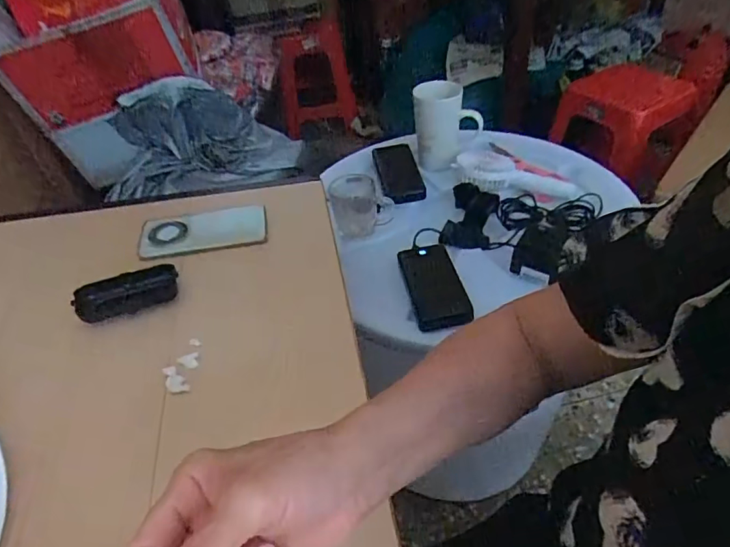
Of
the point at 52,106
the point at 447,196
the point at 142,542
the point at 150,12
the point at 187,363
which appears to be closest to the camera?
the point at 142,542

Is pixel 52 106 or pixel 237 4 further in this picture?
pixel 237 4

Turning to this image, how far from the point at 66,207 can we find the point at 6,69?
339 mm

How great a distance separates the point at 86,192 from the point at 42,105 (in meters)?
0.246

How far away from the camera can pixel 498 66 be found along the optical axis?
199.0 centimetres

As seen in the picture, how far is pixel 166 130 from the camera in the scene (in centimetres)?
120.9

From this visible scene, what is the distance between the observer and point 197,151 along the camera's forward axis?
4.006ft

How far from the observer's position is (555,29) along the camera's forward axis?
2165 mm

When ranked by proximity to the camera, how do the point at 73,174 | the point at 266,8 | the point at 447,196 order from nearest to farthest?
1. the point at 447,196
2. the point at 73,174
3. the point at 266,8

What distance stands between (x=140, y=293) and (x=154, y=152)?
2.503 ft

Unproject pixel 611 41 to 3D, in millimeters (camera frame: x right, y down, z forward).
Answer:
(1024, -964, 2087)

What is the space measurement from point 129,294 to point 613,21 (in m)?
2.552

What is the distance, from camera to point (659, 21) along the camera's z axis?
7.562ft

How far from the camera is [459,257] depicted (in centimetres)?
77.2

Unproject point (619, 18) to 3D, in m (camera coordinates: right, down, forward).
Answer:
(1.197, -1.202, 2.370)

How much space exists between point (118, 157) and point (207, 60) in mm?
475

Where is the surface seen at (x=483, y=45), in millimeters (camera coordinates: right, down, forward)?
(486, -940, 2068)

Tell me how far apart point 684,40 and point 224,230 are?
91.31 inches

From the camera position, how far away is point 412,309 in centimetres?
64.9

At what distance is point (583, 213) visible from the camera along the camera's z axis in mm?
804

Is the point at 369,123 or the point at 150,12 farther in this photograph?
the point at 369,123

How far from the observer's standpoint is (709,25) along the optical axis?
2101 mm

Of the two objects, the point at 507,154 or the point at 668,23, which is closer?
the point at 507,154
